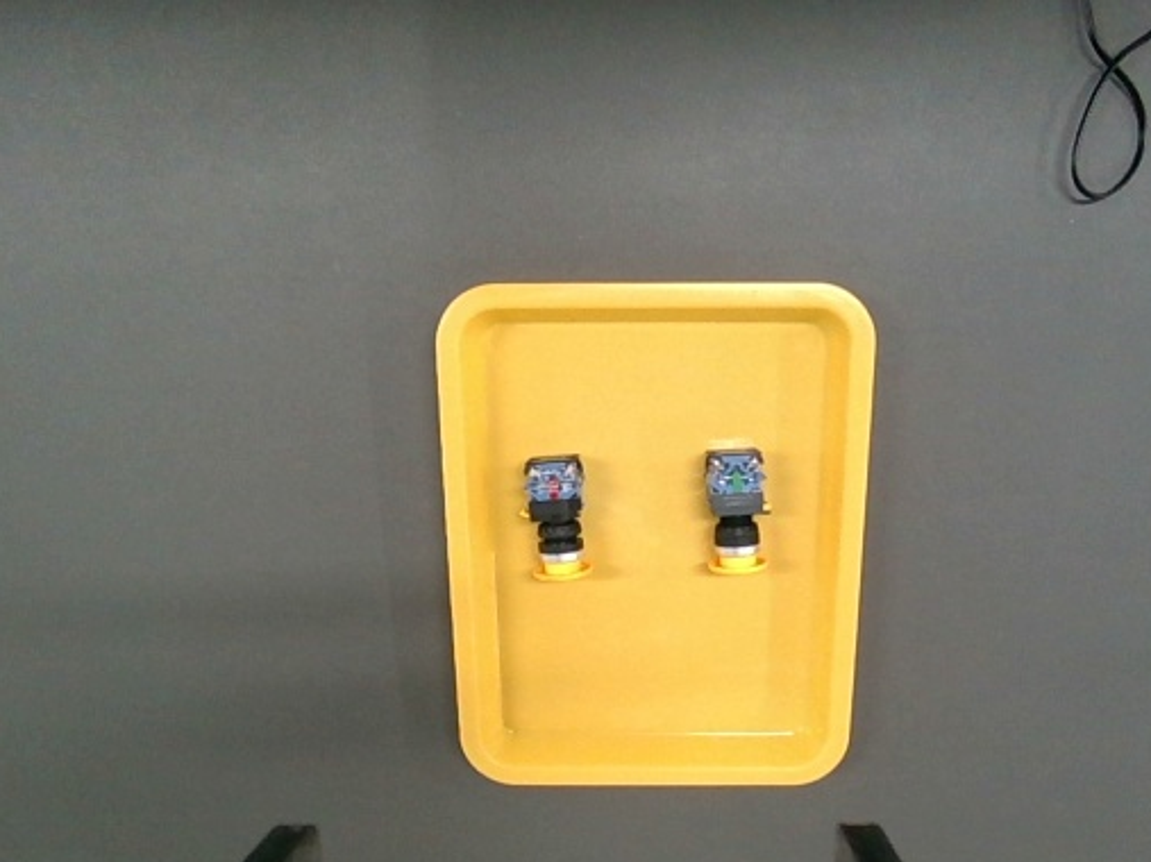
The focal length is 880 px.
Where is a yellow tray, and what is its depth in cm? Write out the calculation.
Pixel: (659, 339)
Opposite edges: (656, 284), (656, 786)
Span in pixels = 786 - 284 = 502 px
Actual span ≈ 33.2 cm
Depth = focal length * actual span / span in pixels = 880 * 33.2 / 502 = 58.2 cm
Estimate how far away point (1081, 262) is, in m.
0.536
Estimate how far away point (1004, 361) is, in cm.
55.3
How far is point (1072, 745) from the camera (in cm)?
62.1
